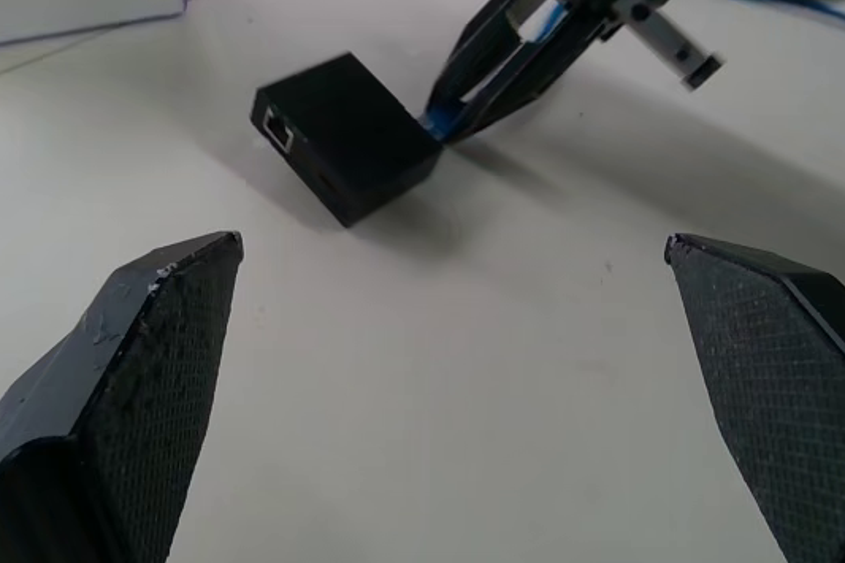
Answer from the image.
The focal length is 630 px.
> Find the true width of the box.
Roughly 6.2 centimetres.
